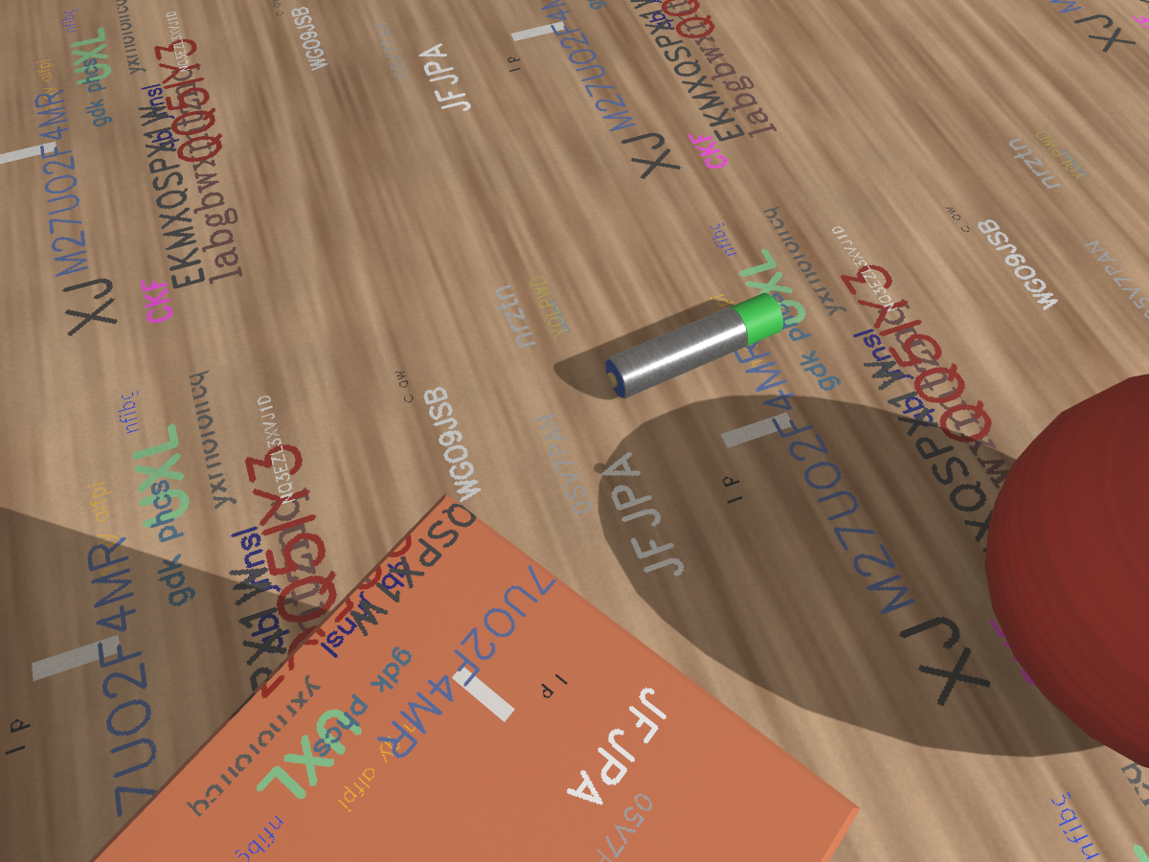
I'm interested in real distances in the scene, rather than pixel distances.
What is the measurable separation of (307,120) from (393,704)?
211mm

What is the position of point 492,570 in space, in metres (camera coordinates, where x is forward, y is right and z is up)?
(0.115, -0.010, -0.017)

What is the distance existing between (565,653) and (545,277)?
0.15 m

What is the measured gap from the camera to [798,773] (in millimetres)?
103

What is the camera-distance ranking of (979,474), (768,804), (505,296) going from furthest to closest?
(505,296) → (979,474) → (768,804)

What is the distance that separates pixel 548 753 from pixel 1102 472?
0.10m

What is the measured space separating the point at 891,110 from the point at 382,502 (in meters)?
0.19

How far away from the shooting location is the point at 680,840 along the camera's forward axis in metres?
0.10

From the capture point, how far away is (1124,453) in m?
0.15

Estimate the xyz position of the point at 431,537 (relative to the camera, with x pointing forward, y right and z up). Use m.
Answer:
(0.118, -0.018, -0.014)

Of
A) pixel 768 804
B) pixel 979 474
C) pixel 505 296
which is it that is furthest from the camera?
pixel 505 296

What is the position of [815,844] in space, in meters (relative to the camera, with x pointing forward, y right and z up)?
(0.100, 0.026, -0.045)

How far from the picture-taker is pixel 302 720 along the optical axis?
0.11 metres

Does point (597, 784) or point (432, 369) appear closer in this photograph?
point (597, 784)

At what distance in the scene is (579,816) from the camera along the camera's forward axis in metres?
0.10

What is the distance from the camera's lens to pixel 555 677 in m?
0.11

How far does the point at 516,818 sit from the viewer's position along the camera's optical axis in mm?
101

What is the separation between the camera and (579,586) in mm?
197

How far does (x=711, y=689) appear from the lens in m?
0.19

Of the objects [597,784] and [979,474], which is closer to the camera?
[597,784]

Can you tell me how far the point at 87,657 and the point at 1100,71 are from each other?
317mm

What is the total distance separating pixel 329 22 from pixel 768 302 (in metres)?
0.17

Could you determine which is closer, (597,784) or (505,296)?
(597,784)
